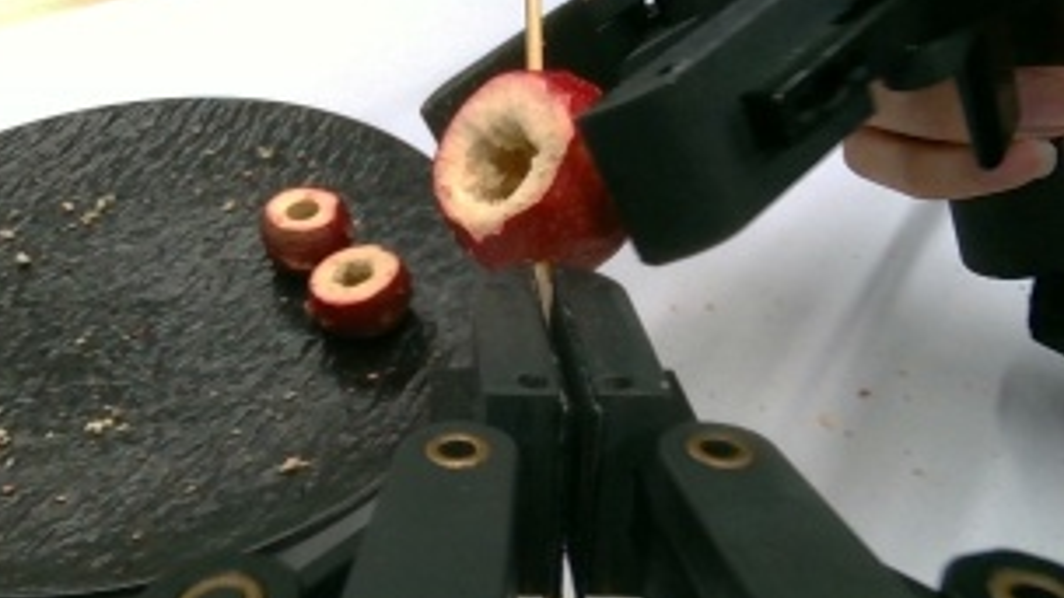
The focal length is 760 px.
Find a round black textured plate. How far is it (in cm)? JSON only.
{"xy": [29, 393], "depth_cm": 20.3}
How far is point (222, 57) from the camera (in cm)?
37.7
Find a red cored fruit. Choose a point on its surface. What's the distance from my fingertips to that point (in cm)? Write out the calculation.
Where the fingertips would meet: at (530, 337), depth: about 11.4 cm
Red cored fruit: at (519, 187), depth: about 11.0 cm
Ahead = object depth - fingertip depth = 11.0 - 11.4 = -0.4 cm
Right of the fingertips: about -0.2 cm
Down from the fingertips: about -2.2 cm
Straight-line distance = sqrt(ahead^2 + right^2 + down^2) = sqrt((-0.4)^2 + (-0.2)^2 + (-2.2)^2) = 2.2 cm
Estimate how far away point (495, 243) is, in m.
0.109
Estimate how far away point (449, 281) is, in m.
0.240
